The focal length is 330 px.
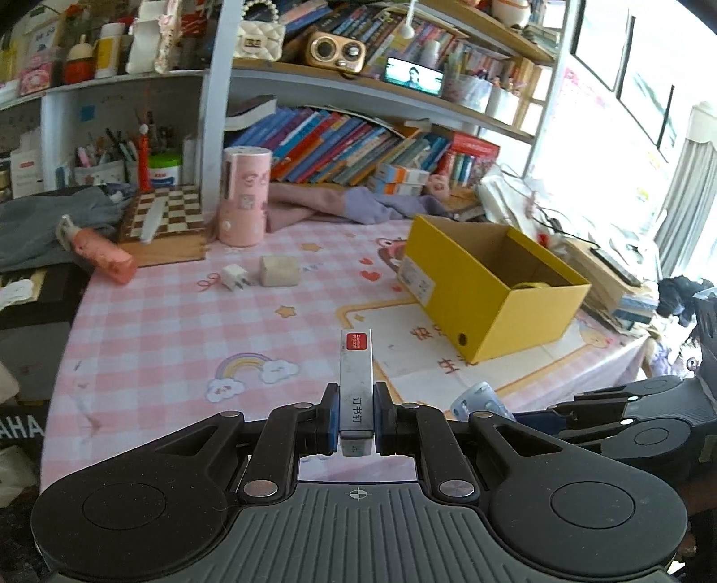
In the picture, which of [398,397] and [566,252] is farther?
[566,252]

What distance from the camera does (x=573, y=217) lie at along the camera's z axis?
1.403m

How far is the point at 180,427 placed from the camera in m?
0.255

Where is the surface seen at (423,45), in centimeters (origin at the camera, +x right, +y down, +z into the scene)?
(15.8, -66.0, 63.9)

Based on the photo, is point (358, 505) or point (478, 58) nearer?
point (358, 505)

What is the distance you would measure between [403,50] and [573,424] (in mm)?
852

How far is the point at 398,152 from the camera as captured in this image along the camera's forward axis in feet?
2.681

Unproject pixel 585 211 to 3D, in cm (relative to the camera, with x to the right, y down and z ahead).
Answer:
(134.9, -58.2, 162.2)

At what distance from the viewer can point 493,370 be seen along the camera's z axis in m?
0.409

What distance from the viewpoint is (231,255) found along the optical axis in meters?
0.507

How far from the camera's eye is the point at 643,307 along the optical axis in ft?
1.882

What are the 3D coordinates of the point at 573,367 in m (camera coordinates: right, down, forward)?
(0.340, 0.093, 0.452)

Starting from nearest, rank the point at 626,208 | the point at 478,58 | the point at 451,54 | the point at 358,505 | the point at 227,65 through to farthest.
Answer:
the point at 358,505, the point at 227,65, the point at 451,54, the point at 478,58, the point at 626,208

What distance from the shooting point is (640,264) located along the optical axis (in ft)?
5.885

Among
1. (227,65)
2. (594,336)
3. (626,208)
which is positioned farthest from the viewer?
(626,208)

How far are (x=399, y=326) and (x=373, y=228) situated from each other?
1.116ft

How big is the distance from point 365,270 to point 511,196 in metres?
0.511

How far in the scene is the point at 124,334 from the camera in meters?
0.319

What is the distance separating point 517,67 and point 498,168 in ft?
1.328

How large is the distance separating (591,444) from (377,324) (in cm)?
33.9

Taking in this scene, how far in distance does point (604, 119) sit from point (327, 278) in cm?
193.9

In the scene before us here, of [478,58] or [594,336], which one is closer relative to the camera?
[594,336]

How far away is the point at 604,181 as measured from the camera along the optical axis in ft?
5.254
